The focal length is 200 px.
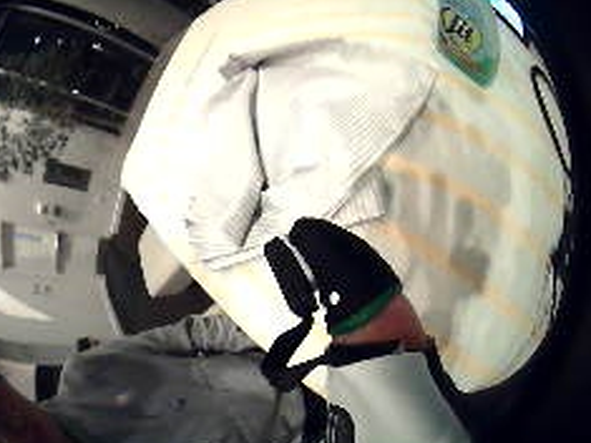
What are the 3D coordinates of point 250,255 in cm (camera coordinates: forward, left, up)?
(23.4, 5.4, -4.2)

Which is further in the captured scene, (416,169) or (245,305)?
(245,305)

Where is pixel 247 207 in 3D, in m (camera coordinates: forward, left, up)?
(0.203, 0.050, 0.015)

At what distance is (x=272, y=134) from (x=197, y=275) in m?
0.258

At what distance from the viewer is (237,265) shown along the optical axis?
264 mm

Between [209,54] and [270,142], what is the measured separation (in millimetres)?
465

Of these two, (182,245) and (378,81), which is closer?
(378,81)

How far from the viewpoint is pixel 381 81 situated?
0.588 ft

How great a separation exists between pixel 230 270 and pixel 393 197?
0.226 meters

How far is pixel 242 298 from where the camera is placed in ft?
0.841

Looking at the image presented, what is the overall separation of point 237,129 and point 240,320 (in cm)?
26.4

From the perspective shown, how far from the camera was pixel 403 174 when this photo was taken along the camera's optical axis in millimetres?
182

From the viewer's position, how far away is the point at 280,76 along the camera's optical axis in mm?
238

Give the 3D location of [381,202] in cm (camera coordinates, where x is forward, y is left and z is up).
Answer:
(18.3, -8.1, 1.6)

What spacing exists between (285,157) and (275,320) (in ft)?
0.654

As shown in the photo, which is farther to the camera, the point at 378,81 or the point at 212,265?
the point at 212,265

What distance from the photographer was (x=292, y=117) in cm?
21.8

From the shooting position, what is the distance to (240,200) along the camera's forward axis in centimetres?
19.9

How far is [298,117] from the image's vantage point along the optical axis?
216mm

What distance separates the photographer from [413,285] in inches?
6.69

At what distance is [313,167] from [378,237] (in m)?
0.097
